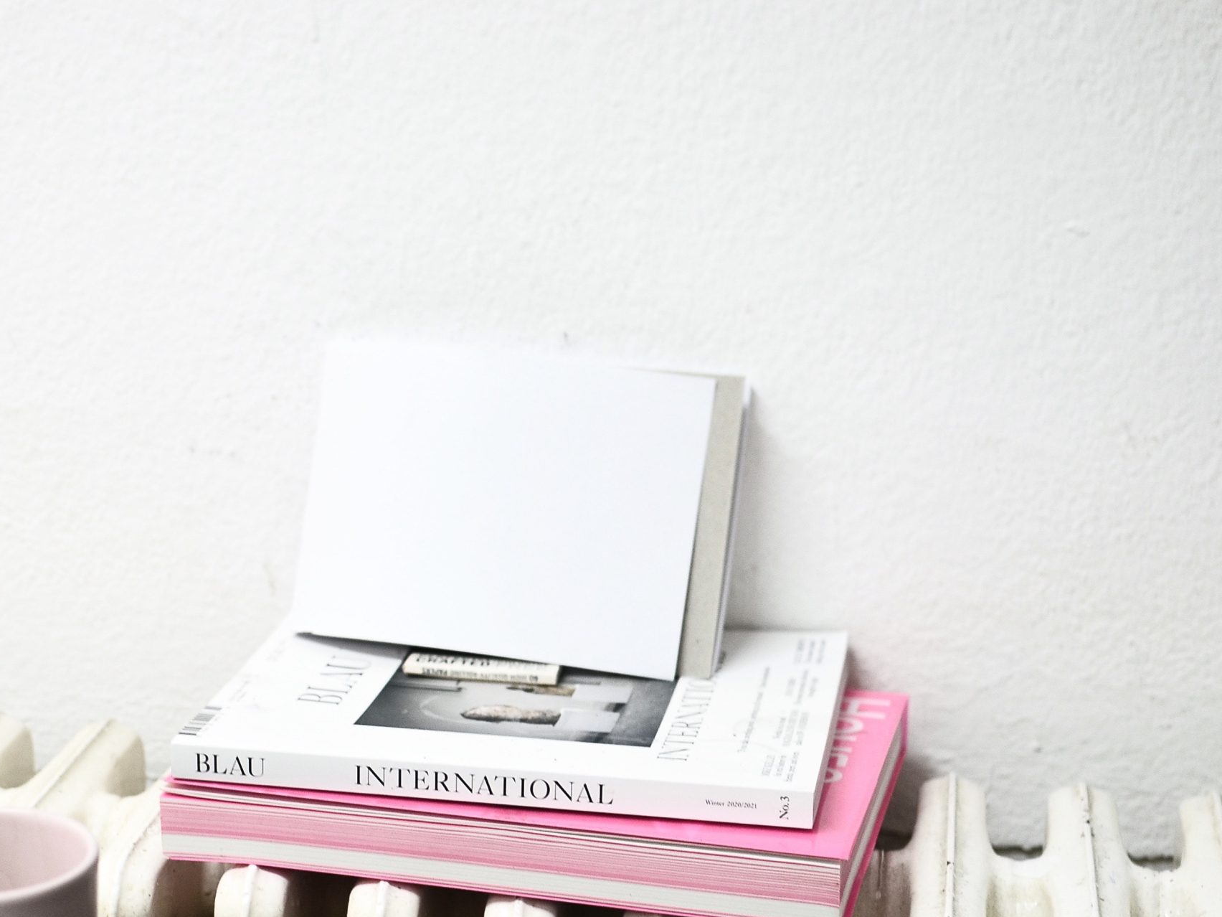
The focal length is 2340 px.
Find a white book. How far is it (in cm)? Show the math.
Location: (528, 728)
Edges: (187, 728), (832, 734)
Apparent size = √((832 − 187)² + (734 − 728)²) = 645 px
Actual size ≈ 27.2 cm
Distance = focal length × actual size / apparent size = 2340 × 27.2 / 645 = 98.7 cm
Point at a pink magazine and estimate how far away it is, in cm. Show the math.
Location: (574, 841)
Edges: (167, 841), (872, 841)
Apparent size = 872 − 167 = 705 px
Actual size ≈ 28.6 cm
Distance = focal length × actual size / apparent size = 2340 × 28.6 / 705 = 94.9 cm
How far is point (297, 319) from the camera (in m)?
1.148
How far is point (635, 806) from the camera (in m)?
0.932
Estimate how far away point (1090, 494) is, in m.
1.088
